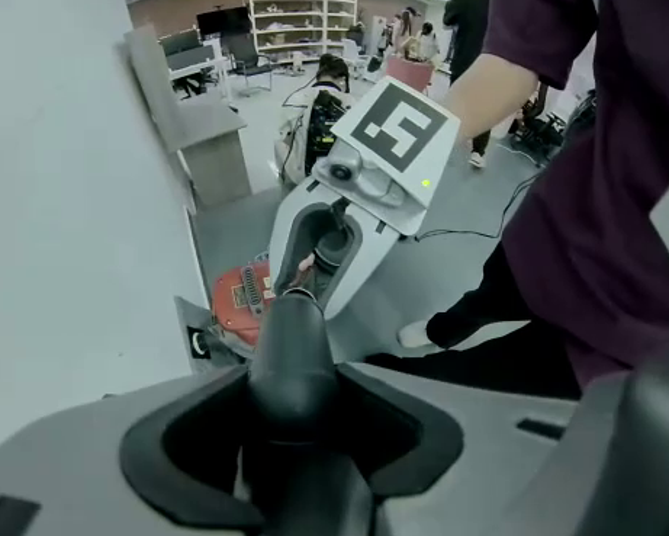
Between the spot at pixel (251, 132) and the spot at pixel (261, 167), the object deeper in the scene is the spot at pixel (251, 132).
The distance between the lens and the spot at pixel (205, 173) is 1.10 meters.
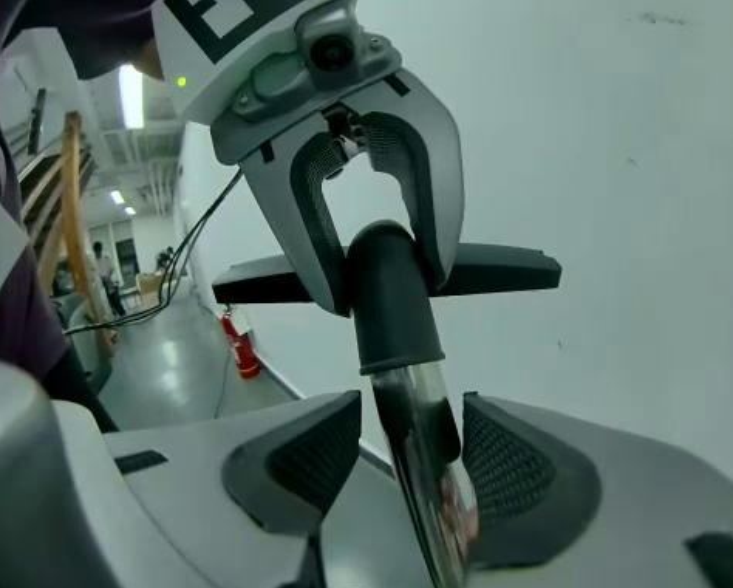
Between the spot at pixel (299, 344) and the spot at pixel (313, 133), the object deeper in the scene is the spot at pixel (299, 344).
The distance between the lens and the spot at pixel (426, 348) is 0.10 meters.
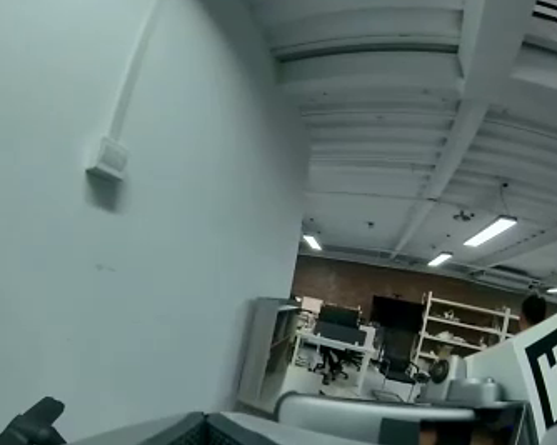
Between the spot at pixel (257, 364) and the spot at pixel (17, 174), the object deeper in the scene is the spot at pixel (257, 364).
The distance between the lens and the spot at pixel (104, 89) is 0.53 meters.
